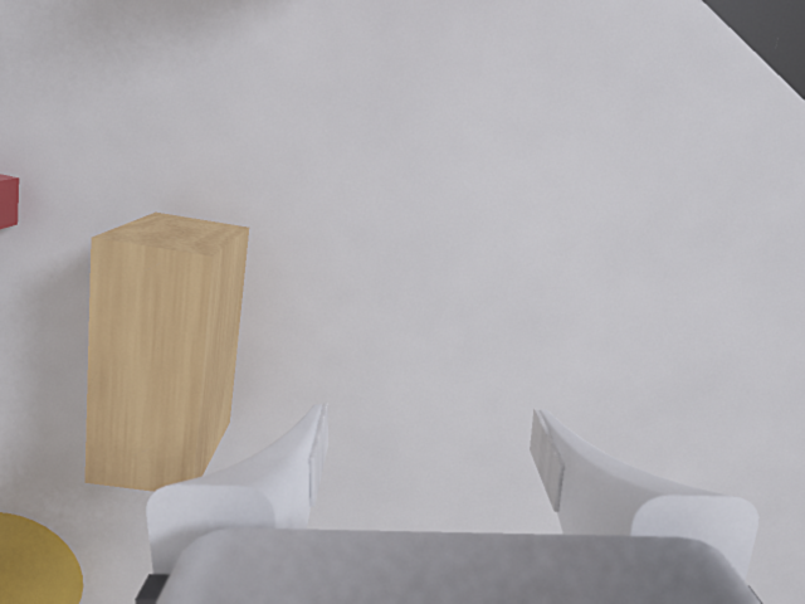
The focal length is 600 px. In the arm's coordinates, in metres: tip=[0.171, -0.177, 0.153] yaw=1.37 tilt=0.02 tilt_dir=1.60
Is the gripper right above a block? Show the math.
Block: at (161, 347)
Spot straight below the gripper: (405, 267)
Offset right in the picture ≈ -0.102 m
Offset up in the picture ≈ -0.020 m
Picture right, in the arm's axes = (cos(yaw), sin(yaw)) = (cos(1.37), sin(1.37)) = (0.199, 0.980)
Picture up, in the arm's axes = (-sin(yaw), cos(yaw)) = (-0.980, 0.199)
Move = offset right · picture right + offset up · picture up = -0.102 · (0.199, 0.980) + (-0.020) · (-0.980, 0.199) = (-0.001, -0.104) m
Goal = tip + move = (0.171, -0.177) + (-0.001, -0.104) = (0.170, -0.281) m
Length of the move = √((-0.001)² + (-0.104)²) = 0.104 m
Lined up (within 0.02 m)? 0.104 ≥ 0.02, so no
